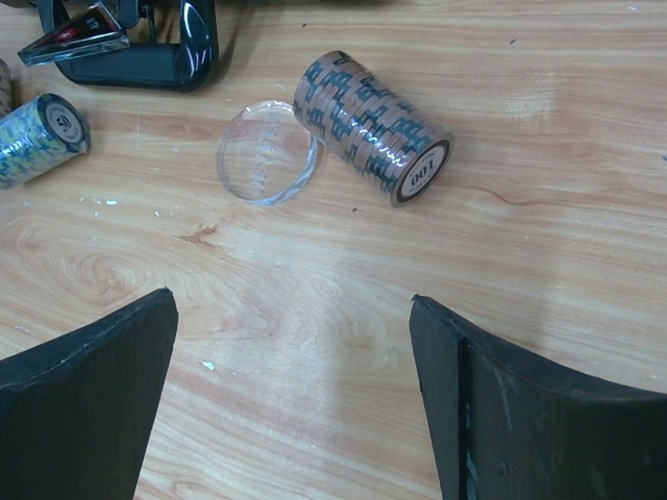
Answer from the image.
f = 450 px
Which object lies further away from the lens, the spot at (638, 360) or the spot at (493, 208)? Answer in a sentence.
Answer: When the spot at (638, 360) and the spot at (493, 208) are compared by camera distance, the farther is the spot at (493, 208).
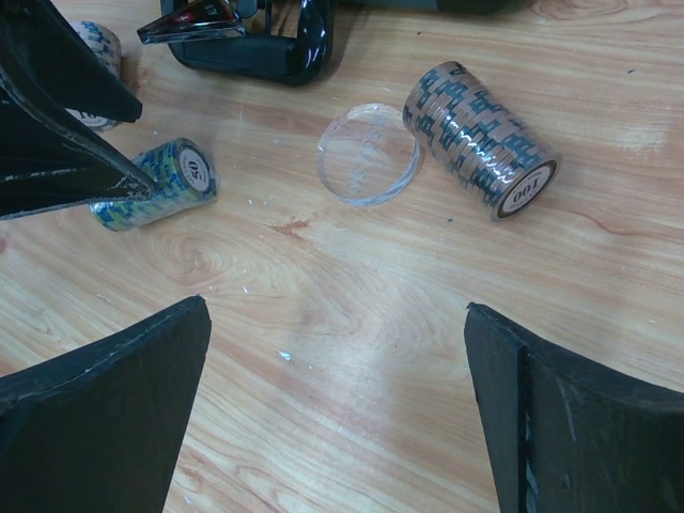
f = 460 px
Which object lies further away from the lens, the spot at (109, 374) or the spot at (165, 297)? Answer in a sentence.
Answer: When the spot at (109, 374) and the spot at (165, 297) are compared by camera distance, the farther is the spot at (165, 297).
